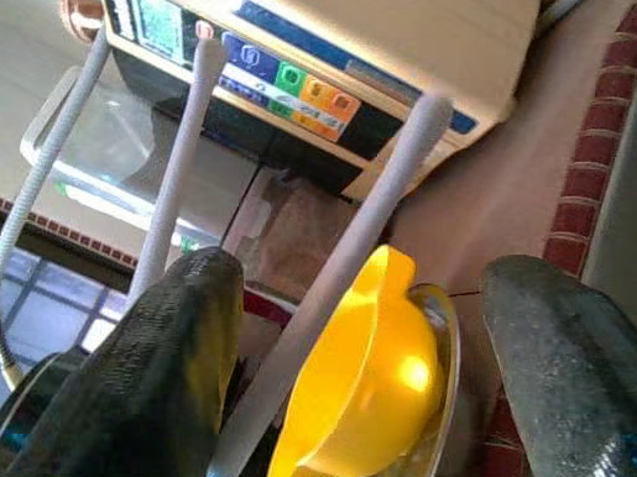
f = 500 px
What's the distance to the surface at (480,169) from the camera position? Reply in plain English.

The camera's distance to the surface at (480,169) comes out to 34.8 centimetres.

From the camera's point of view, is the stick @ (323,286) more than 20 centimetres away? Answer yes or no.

No

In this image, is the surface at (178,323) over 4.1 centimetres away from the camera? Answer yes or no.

Yes

